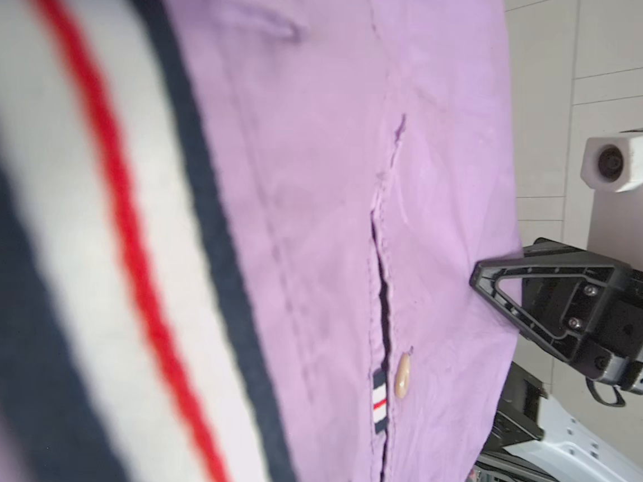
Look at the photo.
- Work out how far point column 532, row 451 is from point column 627, row 364. (Unit: inches) A rough figure will do. Just the number.
= 9
- Work out how far point column 631, row 311 is from point column 427, row 309. (Unit: inches) A rough figure will do. Just the number.
= 6
- Work out how far point column 561, row 206 is from point column 459, row 162. (Unit: inches) A rough figure will do. Just the number.
= 23
